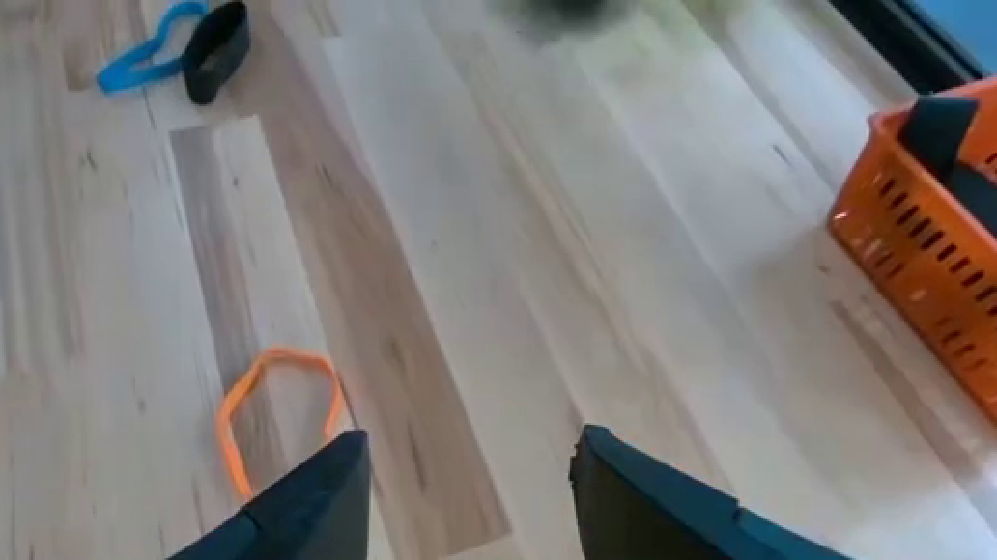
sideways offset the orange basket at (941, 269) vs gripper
20.3 cm to the right
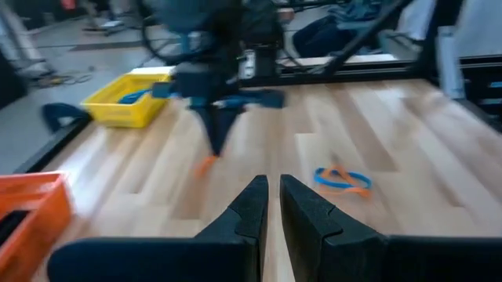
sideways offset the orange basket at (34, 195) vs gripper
28.3 cm to the left
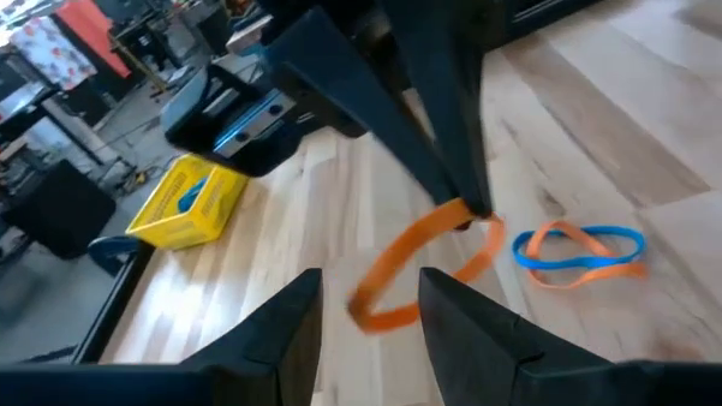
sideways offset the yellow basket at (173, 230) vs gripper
20.6 cm to the left
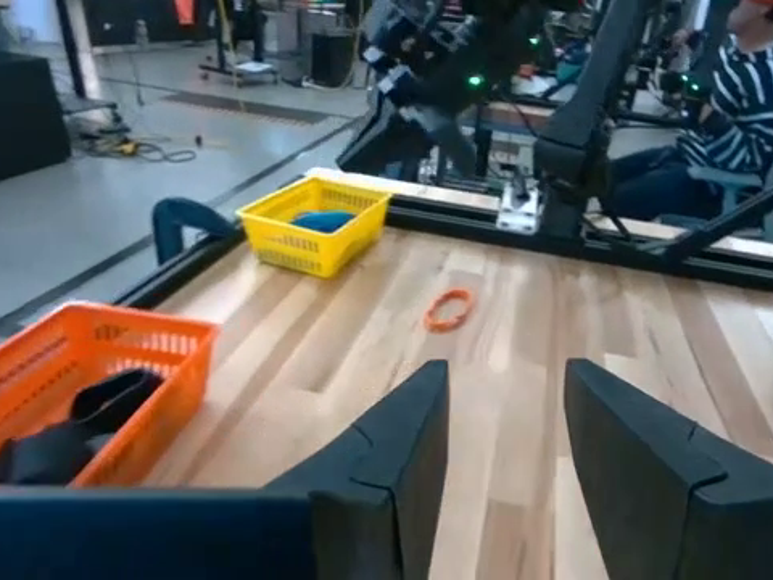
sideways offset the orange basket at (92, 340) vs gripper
27.6 cm to the left
